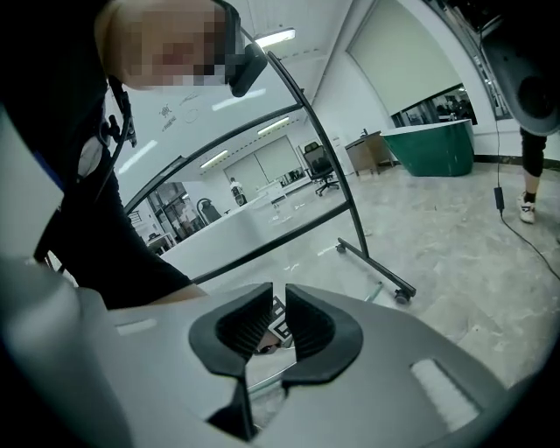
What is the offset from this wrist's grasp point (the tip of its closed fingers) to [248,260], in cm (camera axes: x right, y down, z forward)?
(-11.9, 11.1, 39.6)

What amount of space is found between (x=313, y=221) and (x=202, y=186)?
264.95 inches

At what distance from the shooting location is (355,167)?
8.731 feet

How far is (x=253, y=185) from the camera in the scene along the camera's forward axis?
18.410 feet

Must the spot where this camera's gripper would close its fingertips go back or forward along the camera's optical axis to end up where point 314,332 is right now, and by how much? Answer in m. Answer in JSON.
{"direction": "back", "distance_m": 0.041}

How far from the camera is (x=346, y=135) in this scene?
292.2 cm

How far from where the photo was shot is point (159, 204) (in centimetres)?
578.4

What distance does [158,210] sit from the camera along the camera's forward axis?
5.815m

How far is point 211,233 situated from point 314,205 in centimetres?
194.9

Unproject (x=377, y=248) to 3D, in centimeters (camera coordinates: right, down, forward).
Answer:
(59.6, 18.5, 69.6)

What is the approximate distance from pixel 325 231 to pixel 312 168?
198.7 cm

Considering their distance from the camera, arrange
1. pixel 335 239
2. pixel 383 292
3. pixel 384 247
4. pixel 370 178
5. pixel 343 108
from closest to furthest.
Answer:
pixel 383 292 → pixel 384 247 → pixel 335 239 → pixel 370 178 → pixel 343 108

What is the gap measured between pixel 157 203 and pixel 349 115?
9.266m

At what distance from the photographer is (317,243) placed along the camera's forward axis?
1.110 metres

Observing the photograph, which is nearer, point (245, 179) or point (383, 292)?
point (383, 292)

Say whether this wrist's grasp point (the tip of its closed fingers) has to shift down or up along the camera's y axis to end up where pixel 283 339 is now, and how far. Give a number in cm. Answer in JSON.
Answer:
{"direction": "down", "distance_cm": 22.0}

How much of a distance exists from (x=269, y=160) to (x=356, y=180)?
12.903 feet

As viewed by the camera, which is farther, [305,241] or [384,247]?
[305,241]

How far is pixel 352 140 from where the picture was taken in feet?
9.238

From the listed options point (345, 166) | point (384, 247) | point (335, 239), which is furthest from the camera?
point (345, 166)

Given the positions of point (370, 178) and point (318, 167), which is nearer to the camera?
point (370, 178)

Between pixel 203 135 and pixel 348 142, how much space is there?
12.252 feet

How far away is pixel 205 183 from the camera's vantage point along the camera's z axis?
5.723 m

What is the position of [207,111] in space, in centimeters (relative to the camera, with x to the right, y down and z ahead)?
(-27.0, -39.8, 37.2)

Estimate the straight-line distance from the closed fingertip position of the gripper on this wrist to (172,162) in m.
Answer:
0.506

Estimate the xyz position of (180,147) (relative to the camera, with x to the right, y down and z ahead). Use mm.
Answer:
(-371, -266, 386)

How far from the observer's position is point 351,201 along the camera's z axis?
1.641ft
